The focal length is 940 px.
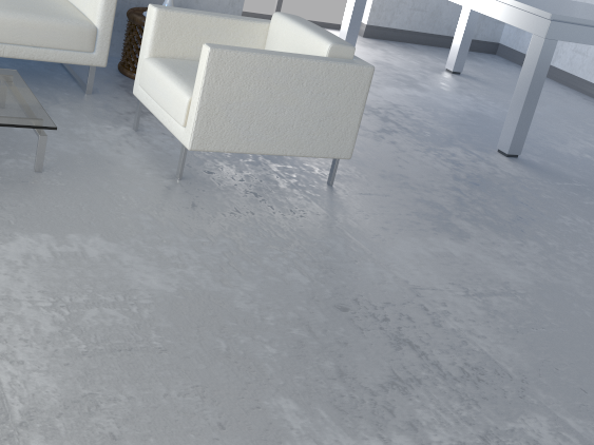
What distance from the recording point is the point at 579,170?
5.62 metres

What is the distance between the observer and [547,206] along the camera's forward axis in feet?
15.7

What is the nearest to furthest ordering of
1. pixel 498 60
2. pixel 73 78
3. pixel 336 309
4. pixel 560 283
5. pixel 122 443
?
pixel 122 443 < pixel 336 309 < pixel 560 283 < pixel 73 78 < pixel 498 60

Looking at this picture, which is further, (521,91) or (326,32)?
(521,91)

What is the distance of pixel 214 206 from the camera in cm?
374

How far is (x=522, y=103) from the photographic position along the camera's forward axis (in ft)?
17.7

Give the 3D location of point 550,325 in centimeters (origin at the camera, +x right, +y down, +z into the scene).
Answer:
(91, 37, 343)

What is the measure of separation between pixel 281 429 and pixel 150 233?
116 centimetres

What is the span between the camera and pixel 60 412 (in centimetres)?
227

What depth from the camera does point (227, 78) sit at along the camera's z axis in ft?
12.3

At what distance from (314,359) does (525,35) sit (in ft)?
21.9

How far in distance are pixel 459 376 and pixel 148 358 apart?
3.18 feet

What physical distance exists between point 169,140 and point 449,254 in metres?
1.43

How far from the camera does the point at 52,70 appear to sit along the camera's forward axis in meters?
5.04

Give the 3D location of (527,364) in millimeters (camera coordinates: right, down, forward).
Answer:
(748, 461, 3095)

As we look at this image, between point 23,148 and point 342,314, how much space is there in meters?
1.61

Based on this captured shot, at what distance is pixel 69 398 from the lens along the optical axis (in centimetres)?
233

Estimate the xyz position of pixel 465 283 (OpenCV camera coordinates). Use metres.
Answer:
(0.64, 0.23, 3.61)

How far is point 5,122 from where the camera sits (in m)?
3.52

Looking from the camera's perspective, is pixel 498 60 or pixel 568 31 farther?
pixel 498 60

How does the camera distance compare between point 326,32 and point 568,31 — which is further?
point 568,31

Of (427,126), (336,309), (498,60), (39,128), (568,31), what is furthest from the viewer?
(498,60)

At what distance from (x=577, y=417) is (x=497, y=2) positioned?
3352 millimetres
